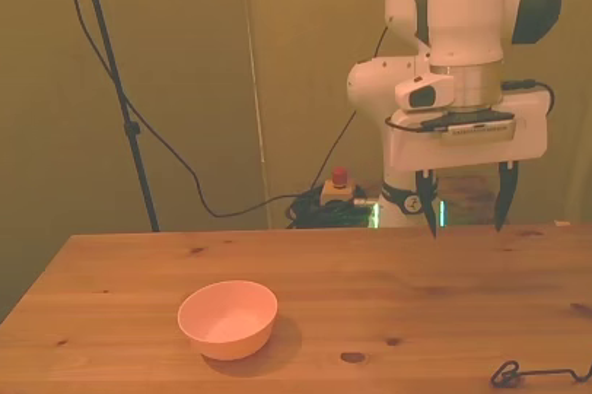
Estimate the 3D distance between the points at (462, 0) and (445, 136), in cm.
15.5
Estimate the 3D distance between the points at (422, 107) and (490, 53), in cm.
9.4
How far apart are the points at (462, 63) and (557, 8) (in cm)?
16.3
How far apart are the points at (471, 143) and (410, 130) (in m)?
0.078
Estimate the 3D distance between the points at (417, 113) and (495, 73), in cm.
9.6
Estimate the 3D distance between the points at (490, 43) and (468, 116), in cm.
8.3
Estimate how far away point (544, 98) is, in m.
0.700
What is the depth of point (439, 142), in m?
0.713
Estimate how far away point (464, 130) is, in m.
0.708
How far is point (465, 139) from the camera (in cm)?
71.1
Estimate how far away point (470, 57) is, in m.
0.644
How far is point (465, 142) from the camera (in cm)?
71.2
